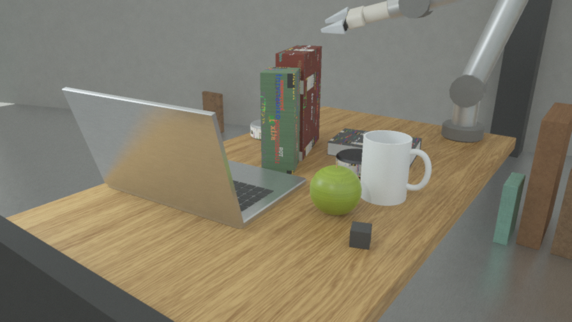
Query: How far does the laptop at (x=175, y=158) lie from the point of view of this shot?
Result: 65 cm
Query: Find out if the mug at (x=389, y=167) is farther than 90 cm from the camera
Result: nope
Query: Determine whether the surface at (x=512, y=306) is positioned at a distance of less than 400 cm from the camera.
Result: yep
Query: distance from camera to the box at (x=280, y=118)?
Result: 85 cm
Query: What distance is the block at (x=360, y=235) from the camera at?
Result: 61 cm
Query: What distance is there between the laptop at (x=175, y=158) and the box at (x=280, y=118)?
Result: 26 cm
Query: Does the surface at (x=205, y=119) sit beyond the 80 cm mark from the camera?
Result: nope
